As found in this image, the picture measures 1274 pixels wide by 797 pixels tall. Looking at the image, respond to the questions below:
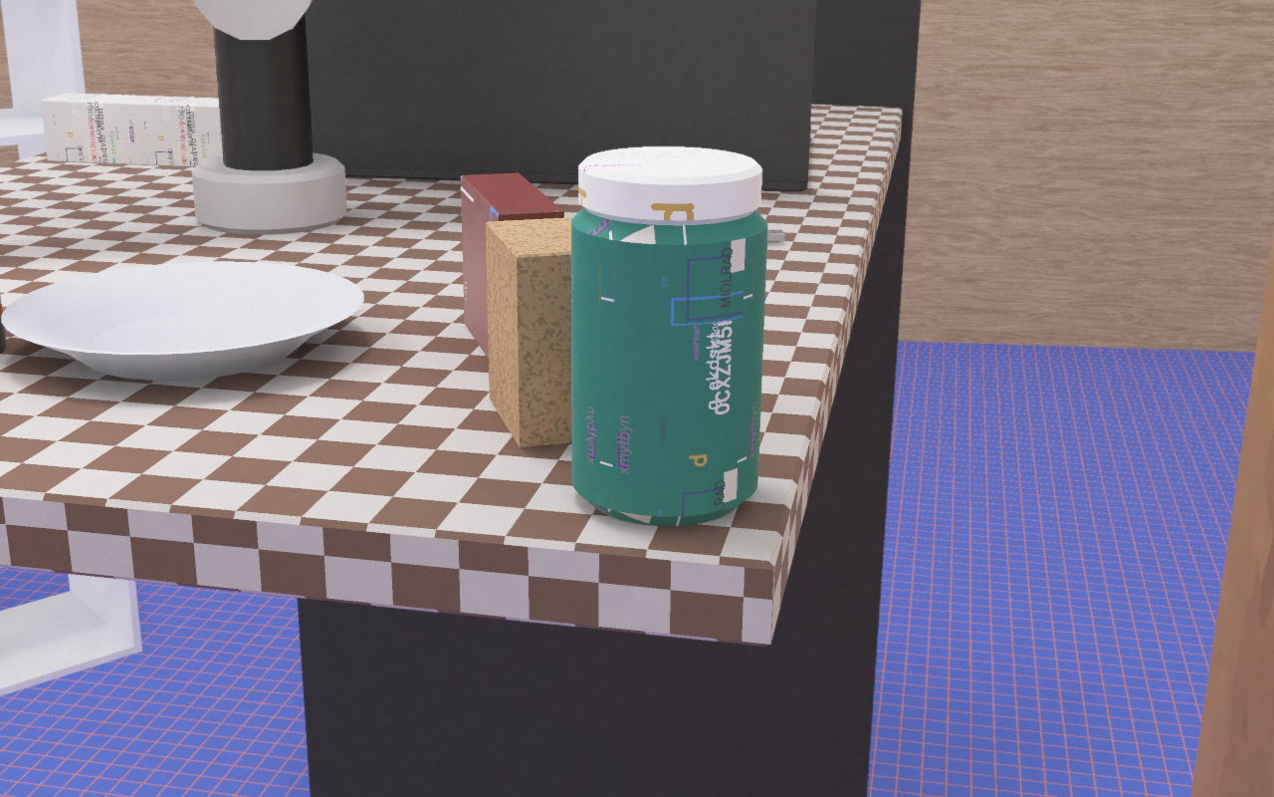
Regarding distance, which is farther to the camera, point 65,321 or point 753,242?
point 65,321

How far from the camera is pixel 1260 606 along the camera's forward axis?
4.455 feet

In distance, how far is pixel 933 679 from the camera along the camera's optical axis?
230.9cm

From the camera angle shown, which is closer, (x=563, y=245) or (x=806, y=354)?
(x=563, y=245)

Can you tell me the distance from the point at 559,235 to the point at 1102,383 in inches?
129.18

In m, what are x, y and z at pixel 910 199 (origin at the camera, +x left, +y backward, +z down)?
(-0.680, -3.860, -0.494)

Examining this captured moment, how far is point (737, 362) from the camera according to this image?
0.50 meters

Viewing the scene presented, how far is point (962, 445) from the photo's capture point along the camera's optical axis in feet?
10.68

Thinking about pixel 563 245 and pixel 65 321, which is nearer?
pixel 563 245

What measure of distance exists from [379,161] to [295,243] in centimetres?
19.8

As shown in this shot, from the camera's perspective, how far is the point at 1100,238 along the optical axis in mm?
3857

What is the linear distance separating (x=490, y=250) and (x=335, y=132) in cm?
50.0

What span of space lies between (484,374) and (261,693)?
1.71m

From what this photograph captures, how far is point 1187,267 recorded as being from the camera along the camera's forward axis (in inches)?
152.12

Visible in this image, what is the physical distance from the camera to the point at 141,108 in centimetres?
110.4

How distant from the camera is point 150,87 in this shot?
3909 mm

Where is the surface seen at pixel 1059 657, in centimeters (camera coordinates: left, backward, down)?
(-64.8, -238.1, 39.6)
